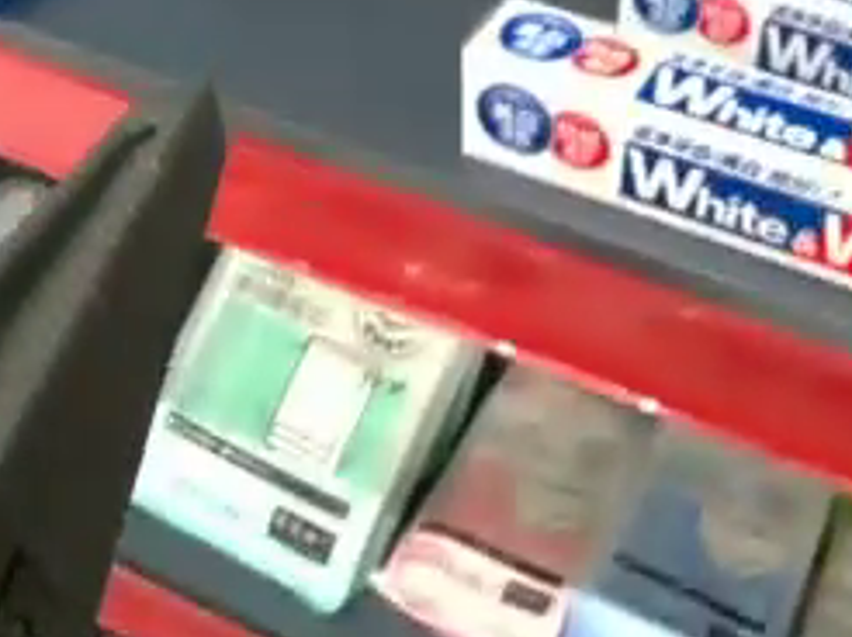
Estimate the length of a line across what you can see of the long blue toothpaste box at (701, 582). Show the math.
Actual size ≈ 11.0 cm
Edge pixels: (614, 544), (792, 622)
Size in pixels = √((792 − 614)² + (622 − 544)²) = 194 px
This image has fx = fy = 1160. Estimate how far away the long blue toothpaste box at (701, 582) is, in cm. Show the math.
Depth = focal length × actual size / size in pixels = 1160 × 11.0 / 194 = 65.8 cm
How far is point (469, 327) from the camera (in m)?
0.38
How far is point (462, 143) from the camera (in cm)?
38.8
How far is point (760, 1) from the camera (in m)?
0.41
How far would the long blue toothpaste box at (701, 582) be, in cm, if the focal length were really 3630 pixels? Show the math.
Depth = focal length × actual size / size in pixels = 3630 × 11.0 / 194 = 205.8 cm
